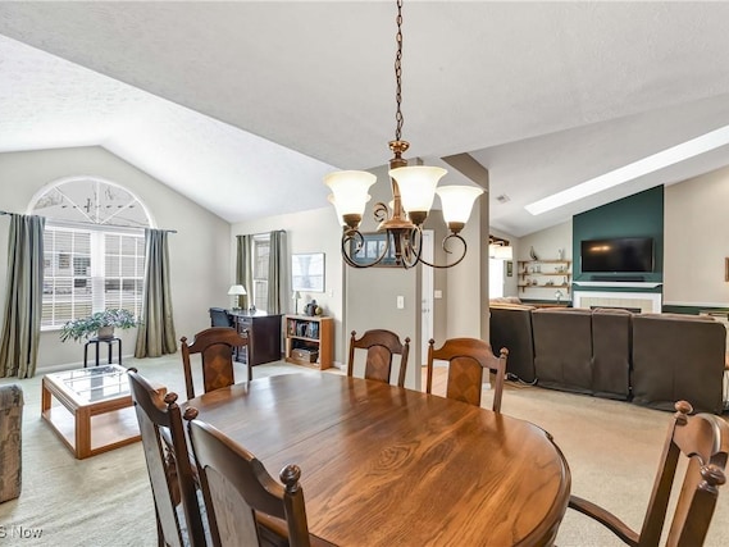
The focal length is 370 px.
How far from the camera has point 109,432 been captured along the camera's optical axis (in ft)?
10.4

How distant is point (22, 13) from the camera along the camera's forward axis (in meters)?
1.68

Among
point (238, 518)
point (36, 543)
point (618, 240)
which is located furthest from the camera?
point (618, 240)

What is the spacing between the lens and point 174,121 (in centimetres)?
437

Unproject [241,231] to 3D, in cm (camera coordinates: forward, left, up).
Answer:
(704, 230, 80)

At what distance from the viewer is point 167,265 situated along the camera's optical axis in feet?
20.5

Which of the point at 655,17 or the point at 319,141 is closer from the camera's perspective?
the point at 655,17

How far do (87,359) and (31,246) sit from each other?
1689mm

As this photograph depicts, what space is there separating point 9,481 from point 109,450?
0.63 metres

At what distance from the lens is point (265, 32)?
5.65ft

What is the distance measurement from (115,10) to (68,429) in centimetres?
324

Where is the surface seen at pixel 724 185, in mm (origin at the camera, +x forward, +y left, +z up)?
(6636, -6797, 1669)

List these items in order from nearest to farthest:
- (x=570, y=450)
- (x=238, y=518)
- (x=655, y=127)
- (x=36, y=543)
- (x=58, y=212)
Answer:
(x=238, y=518) → (x=36, y=543) → (x=570, y=450) → (x=655, y=127) → (x=58, y=212)

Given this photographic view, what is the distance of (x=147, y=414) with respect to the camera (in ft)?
3.91

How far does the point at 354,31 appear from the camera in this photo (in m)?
1.70

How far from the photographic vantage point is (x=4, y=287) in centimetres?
489

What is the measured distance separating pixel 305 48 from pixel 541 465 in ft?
6.70

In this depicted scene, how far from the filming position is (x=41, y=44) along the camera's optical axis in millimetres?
1900

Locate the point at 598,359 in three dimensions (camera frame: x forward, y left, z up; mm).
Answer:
(3892, -2557, -934)

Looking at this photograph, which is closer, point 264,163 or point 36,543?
point 36,543

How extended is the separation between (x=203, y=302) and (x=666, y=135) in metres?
7.35

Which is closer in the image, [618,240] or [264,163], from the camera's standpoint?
[264,163]

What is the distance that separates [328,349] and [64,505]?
11.3ft
